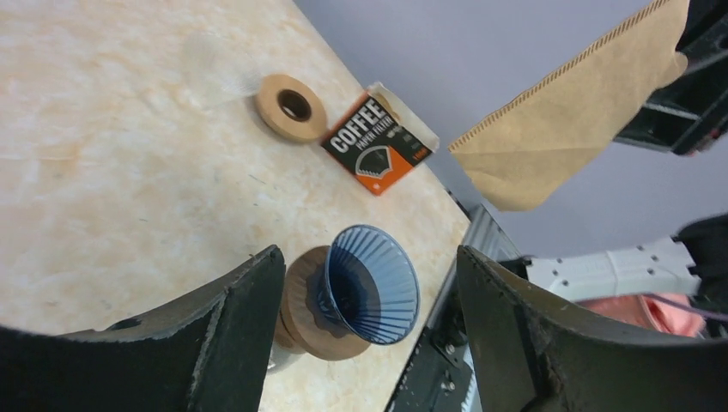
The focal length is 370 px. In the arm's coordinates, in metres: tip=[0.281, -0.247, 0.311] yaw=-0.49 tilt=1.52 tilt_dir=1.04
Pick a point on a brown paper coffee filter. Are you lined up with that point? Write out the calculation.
Brown paper coffee filter: pixel (544, 135)
Where the gripper would land, going straight down: (182, 380)
Error right in the image ≈ 0.060 m
Error up in the image ≈ 0.057 m
Image right, in the arm's axes = (cos(yaw), sin(yaw)) = (cos(-0.49), sin(-0.49)) = (0.882, -0.471)
Image up, in the arm's axes = (-sin(yaw), cos(yaw)) = (0.471, 0.882)
Move = error right * image right + error up * image up = 0.060 * (0.882, -0.471) + 0.057 * (0.471, 0.882) = (0.080, 0.022) m
Goal = tip + move = (0.281, -0.247) + (0.080, 0.022) = (0.361, -0.225) m
Distance to move = sqrt(0.080^2 + 0.022^2) = 0.083 m
Lined up (within 0.02 m)? 0.083 >= 0.02, so no
